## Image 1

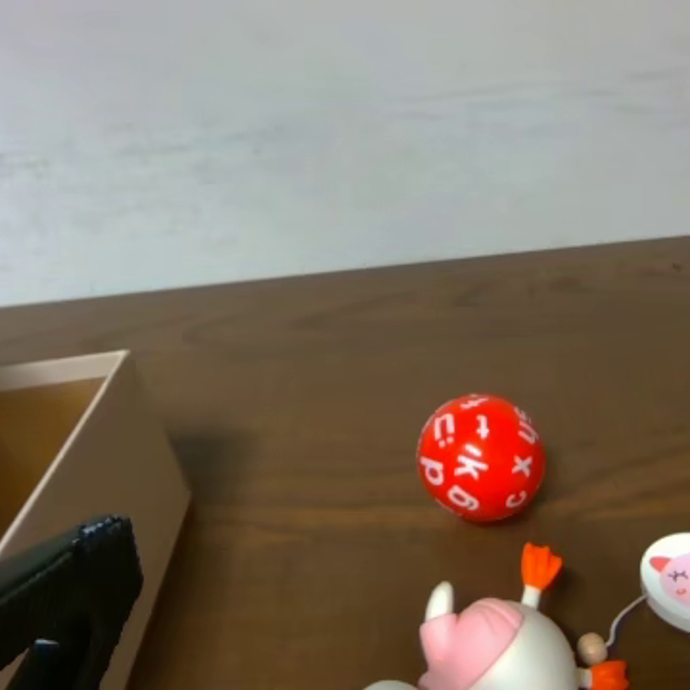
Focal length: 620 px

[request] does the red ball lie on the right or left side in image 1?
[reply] right
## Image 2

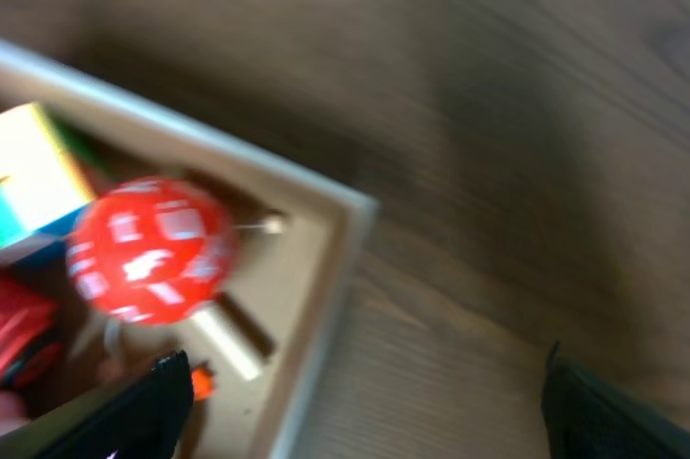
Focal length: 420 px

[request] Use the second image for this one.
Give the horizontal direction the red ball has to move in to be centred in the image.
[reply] right
